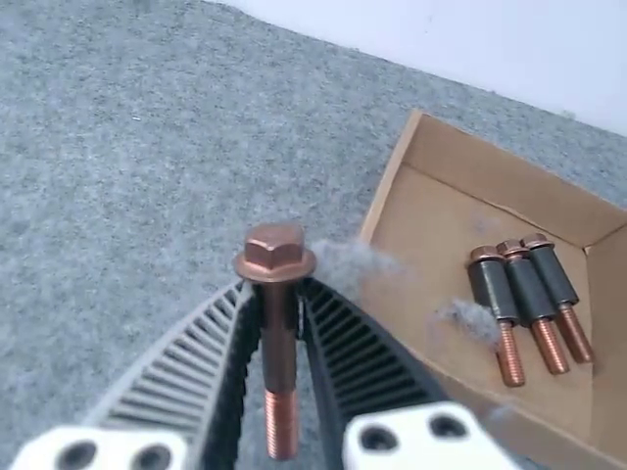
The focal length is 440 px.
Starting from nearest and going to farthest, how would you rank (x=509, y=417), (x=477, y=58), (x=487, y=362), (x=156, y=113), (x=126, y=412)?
(x=126, y=412) < (x=509, y=417) < (x=487, y=362) < (x=156, y=113) < (x=477, y=58)

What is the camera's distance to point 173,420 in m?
0.080

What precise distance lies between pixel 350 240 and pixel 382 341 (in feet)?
0.477

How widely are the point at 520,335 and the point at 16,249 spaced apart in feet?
0.795

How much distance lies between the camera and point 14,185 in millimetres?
216

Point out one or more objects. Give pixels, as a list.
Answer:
- bolt (275, 258)

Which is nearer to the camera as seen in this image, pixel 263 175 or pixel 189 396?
pixel 189 396

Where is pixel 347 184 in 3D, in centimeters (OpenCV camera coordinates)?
(2.0, -3.1, 26.8)

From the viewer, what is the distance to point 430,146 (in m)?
0.270

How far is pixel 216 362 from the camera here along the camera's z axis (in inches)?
3.59

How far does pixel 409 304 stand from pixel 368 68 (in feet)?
0.720

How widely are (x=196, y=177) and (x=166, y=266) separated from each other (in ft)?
0.198

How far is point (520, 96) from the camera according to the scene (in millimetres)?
377

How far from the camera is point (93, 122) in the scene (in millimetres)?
254

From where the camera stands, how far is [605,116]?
14.93 inches

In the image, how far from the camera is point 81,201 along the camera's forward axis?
8.60 inches

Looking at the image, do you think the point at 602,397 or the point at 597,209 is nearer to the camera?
the point at 602,397

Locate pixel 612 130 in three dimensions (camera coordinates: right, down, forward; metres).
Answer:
(0.261, -0.093, 0.388)
